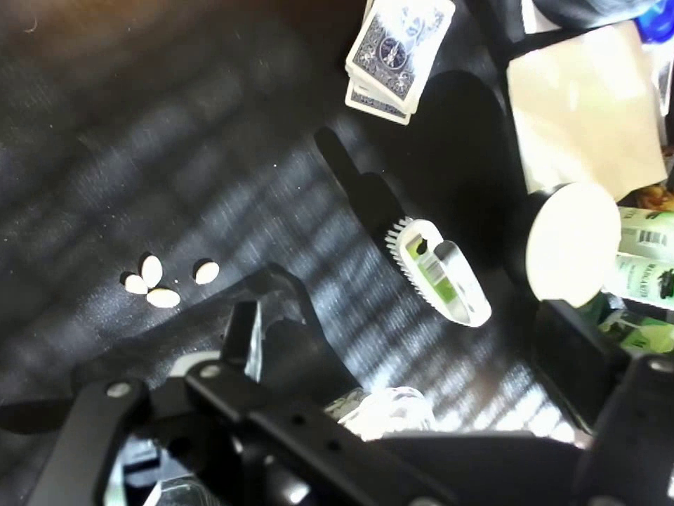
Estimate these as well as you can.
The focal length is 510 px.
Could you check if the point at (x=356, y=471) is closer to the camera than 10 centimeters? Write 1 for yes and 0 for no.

1

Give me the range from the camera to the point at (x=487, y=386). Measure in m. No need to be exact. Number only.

0.53

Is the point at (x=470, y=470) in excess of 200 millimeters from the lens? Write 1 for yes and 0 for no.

0

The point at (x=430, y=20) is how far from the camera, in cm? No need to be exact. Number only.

42

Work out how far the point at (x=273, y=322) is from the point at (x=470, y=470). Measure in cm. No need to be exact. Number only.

33

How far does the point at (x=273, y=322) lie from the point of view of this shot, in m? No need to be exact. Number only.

0.41

